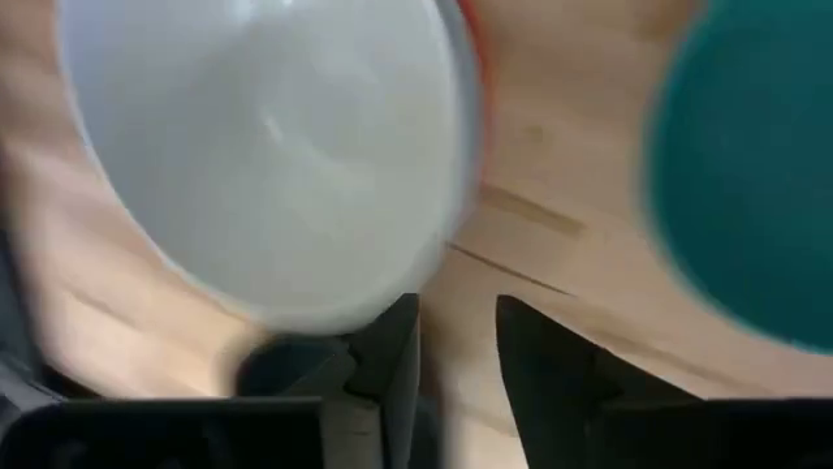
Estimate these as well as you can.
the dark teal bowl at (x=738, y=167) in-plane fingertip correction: right 13 cm, up 2 cm
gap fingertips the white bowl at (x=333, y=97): 15 cm
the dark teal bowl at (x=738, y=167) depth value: 18 cm
